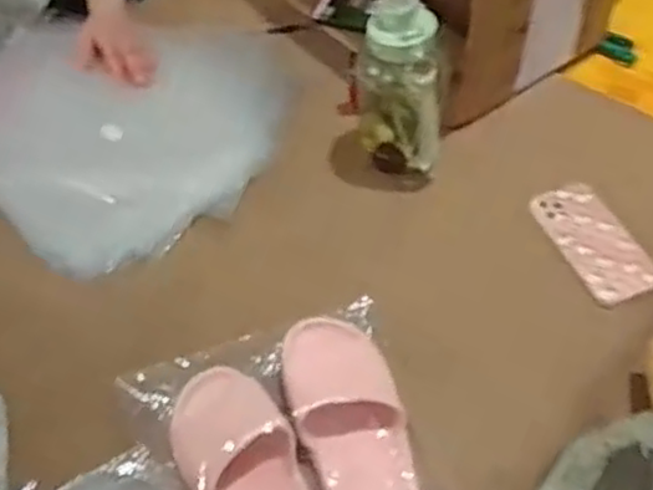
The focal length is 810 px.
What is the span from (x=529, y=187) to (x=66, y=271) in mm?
613

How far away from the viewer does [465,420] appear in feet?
3.668

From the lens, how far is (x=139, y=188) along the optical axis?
991mm

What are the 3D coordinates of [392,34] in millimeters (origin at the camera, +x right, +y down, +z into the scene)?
(70, -223, 868)

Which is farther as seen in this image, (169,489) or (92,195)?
(92,195)

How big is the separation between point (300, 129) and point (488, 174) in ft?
0.872

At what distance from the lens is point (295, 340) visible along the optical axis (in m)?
0.843

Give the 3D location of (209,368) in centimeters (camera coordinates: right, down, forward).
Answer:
(-12.0, 12.6, 82.8)

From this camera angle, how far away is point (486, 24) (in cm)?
93.4

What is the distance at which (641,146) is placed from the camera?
3.490ft

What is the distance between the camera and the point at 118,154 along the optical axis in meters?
1.014

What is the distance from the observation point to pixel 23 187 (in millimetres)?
986

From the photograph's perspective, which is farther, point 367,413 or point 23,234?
point 23,234

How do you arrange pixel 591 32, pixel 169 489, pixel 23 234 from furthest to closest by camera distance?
pixel 591 32, pixel 23 234, pixel 169 489

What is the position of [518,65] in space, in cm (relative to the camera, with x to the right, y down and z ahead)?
(23.9, -22.5, 102.7)

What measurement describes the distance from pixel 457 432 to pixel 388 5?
0.578 meters

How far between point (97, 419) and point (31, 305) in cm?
15.4

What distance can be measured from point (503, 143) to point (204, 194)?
41.0cm

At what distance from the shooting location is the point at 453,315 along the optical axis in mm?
1114

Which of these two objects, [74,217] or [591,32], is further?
[591,32]

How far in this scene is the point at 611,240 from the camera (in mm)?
909

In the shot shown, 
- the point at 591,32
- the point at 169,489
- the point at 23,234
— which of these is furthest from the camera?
the point at 591,32

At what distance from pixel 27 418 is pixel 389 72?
551 mm
